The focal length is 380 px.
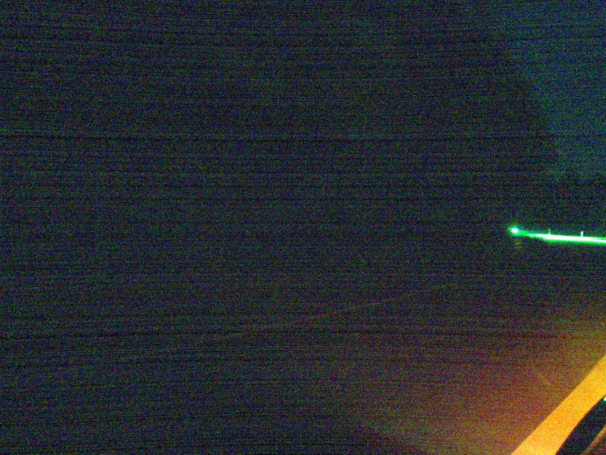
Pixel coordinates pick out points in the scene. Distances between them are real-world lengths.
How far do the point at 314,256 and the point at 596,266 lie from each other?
11581mm

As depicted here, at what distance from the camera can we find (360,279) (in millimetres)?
10051

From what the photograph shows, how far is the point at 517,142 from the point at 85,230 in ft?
84.0

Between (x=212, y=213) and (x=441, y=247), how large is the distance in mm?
12566

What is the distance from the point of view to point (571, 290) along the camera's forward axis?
29.8ft

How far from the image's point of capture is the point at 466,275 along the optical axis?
11992mm

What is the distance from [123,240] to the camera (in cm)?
849

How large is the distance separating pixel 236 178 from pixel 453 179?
1091 centimetres

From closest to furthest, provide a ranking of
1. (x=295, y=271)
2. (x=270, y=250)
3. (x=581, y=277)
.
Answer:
(x=295, y=271) < (x=270, y=250) < (x=581, y=277)

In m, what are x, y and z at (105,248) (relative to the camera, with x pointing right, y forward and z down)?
(-4.15, 7.84, 0.42)

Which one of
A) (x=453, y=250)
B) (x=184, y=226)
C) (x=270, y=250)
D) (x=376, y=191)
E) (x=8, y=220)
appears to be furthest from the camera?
(x=453, y=250)

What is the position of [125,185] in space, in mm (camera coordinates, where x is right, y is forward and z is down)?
(-3911, 8250, -888)

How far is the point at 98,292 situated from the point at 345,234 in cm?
840

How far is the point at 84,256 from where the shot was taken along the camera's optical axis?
798 cm

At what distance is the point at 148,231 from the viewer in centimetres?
847

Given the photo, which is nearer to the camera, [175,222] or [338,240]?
[175,222]

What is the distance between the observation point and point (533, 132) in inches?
1073

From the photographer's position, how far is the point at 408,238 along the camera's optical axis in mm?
16525

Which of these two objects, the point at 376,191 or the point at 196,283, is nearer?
the point at 196,283

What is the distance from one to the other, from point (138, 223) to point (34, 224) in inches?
74.9

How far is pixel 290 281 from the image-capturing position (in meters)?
9.00

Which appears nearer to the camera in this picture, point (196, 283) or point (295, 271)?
point (196, 283)

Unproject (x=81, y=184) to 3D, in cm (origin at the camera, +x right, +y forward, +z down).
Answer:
(-440, 742, -81)
